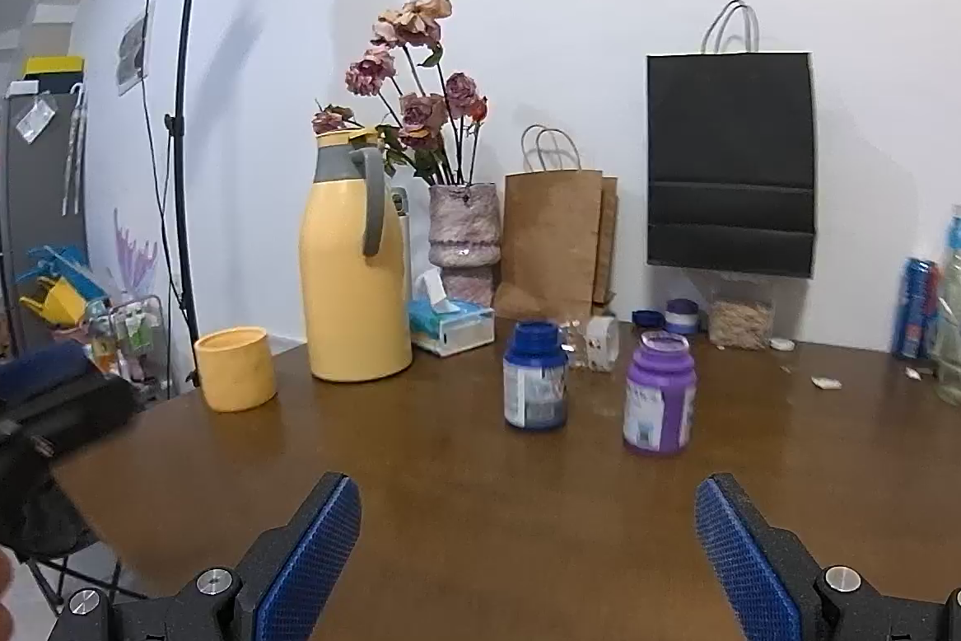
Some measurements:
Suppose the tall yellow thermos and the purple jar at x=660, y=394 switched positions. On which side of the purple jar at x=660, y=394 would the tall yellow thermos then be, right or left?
right
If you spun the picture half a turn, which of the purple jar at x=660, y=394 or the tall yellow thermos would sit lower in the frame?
the tall yellow thermos
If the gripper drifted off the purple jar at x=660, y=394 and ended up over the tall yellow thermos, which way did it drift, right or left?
left
